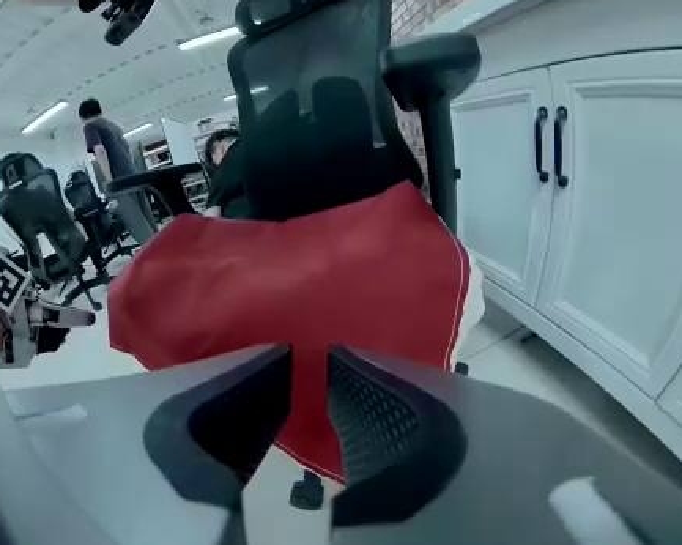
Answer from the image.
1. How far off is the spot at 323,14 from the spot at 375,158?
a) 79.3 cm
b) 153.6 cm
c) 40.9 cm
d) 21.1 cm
c
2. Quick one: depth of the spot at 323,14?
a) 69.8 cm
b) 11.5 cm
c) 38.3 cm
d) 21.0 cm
c
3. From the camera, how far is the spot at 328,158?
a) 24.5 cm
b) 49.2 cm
b
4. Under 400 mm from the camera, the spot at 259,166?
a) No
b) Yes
a
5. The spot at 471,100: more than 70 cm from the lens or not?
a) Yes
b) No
b
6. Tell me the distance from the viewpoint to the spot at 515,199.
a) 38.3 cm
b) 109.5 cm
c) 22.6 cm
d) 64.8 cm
a
